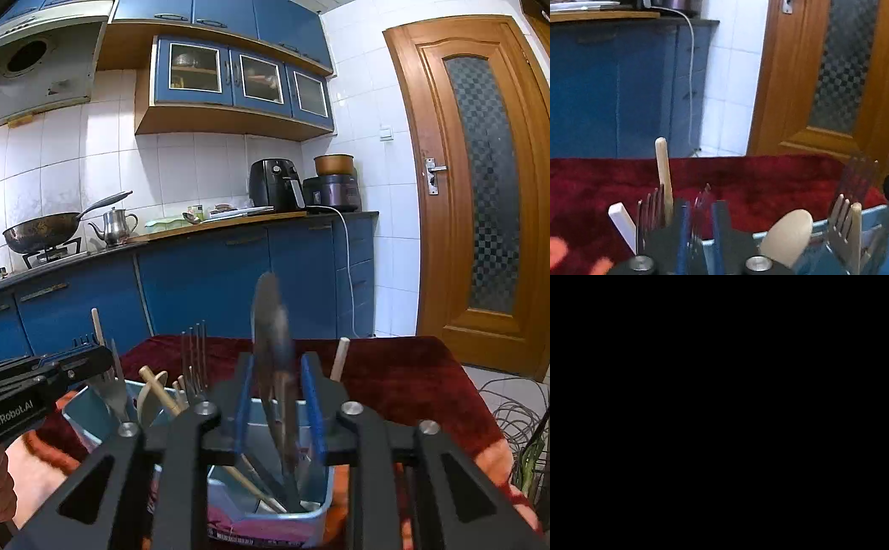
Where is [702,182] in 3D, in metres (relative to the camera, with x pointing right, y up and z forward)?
(-0.023, -0.061, 0.385)

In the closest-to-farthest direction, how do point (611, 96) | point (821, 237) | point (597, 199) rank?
1. point (821, 237)
2. point (597, 199)
3. point (611, 96)

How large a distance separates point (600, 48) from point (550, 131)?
0.273 meters

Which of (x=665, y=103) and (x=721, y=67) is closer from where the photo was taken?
(x=665, y=103)

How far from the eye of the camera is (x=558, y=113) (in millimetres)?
648

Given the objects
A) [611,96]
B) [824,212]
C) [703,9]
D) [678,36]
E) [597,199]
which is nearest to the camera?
[597,199]

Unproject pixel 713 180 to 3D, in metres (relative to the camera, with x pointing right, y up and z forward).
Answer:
(-0.008, -0.060, 0.391)

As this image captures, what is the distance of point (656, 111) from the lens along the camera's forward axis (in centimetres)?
114.1

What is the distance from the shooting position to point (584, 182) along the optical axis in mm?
339

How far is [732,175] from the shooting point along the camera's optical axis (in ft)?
1.353

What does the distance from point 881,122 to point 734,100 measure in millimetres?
820

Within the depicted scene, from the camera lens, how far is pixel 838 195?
153 mm

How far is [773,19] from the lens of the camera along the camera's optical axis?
1.289 meters

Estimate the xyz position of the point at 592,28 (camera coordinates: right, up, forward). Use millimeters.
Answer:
(-338, 295, 675)

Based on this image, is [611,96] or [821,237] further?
[611,96]

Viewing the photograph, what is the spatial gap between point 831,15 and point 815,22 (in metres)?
0.091

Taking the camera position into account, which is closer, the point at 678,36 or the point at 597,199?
the point at 597,199

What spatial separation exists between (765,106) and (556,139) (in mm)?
1026

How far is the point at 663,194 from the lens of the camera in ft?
0.409

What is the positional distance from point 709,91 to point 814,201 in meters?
1.306

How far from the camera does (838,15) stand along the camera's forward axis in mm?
1192

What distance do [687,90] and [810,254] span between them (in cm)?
125.7

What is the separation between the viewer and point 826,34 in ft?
4.071
